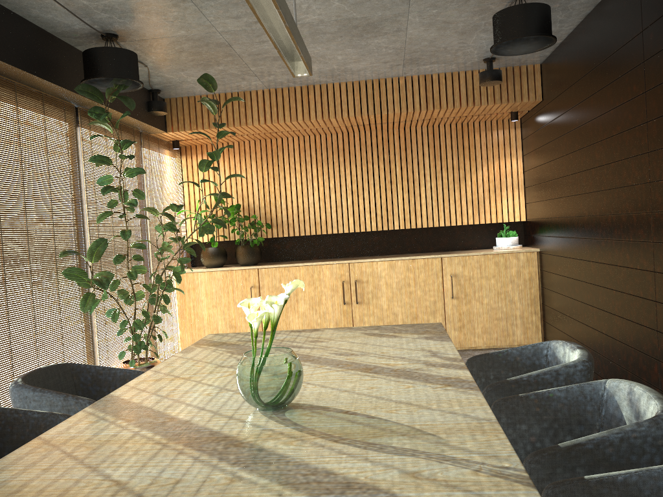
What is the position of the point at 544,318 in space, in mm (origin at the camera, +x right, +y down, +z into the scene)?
(2737, 901, 7366)

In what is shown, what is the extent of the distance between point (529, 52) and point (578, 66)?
1096 millimetres

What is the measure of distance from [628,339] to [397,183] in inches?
160

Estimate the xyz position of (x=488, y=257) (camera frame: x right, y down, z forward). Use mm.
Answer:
(2045, 114, 7479)

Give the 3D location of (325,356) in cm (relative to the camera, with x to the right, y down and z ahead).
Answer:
(-3, 65, 345)

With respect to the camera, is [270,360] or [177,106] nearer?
[270,360]

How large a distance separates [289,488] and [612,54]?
4.54 meters

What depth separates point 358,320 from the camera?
7.67 m

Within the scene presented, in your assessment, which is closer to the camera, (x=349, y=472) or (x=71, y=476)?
(x=349, y=472)

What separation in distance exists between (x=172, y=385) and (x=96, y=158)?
2.99 m

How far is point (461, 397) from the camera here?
2.45m

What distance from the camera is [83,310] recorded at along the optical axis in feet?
17.5

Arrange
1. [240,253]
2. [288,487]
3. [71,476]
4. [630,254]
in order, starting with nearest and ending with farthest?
1. [288,487]
2. [71,476]
3. [630,254]
4. [240,253]

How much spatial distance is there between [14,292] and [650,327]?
16.2 ft

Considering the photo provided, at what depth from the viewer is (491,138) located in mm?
8008

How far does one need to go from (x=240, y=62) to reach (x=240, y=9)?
55.6 inches

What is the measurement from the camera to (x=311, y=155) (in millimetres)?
8255

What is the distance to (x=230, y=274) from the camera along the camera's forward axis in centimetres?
781

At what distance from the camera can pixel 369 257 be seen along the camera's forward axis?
7.98m

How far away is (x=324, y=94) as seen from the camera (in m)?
7.08

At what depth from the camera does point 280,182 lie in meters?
8.52

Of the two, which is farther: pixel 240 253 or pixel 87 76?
pixel 240 253

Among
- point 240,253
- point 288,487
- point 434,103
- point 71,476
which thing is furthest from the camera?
point 240,253
